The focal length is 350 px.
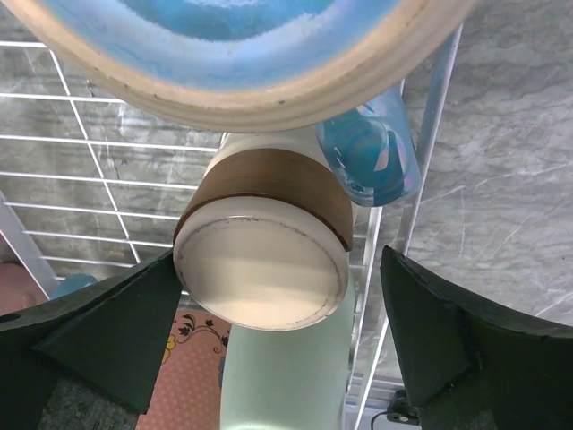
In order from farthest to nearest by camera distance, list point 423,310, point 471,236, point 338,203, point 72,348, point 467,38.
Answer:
point 471,236 → point 467,38 → point 338,203 → point 423,310 → point 72,348

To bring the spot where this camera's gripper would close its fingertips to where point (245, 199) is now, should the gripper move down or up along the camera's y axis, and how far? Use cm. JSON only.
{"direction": "up", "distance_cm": 2.3}

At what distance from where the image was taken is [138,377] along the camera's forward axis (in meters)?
0.108

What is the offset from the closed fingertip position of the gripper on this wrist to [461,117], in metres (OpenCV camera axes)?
(0.106, -0.076, 0.061)

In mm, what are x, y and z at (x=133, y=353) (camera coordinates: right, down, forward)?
(-48, 42, 105)

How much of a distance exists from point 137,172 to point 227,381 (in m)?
0.171

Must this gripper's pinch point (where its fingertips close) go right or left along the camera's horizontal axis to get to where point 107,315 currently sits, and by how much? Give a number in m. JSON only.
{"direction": "left", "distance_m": 0.043}

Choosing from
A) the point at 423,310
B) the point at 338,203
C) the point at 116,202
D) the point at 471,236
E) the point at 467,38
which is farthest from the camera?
the point at 116,202

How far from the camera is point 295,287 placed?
0.122 meters

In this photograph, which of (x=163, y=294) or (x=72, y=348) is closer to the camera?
(x=72, y=348)

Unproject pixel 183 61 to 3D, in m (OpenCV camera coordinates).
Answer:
(-0.016, -0.023, 0.052)

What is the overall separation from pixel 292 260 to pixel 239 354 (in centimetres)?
9.3

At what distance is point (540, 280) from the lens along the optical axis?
282 millimetres

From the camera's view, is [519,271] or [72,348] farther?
[519,271]

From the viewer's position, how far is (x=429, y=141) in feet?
0.724

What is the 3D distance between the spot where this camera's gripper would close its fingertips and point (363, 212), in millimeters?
129

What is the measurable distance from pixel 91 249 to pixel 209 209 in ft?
0.912

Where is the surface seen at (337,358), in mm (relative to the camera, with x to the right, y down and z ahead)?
(23, 76, 182)

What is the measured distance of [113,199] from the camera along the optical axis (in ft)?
0.950

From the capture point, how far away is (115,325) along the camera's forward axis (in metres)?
0.095

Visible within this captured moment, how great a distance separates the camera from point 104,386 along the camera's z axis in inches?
3.51

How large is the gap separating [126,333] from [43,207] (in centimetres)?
27.0

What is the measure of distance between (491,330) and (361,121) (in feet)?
0.160

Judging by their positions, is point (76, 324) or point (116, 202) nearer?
point (76, 324)

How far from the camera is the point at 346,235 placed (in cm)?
12.0

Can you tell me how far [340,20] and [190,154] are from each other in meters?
0.223

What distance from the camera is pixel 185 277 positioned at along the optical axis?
0.128 metres
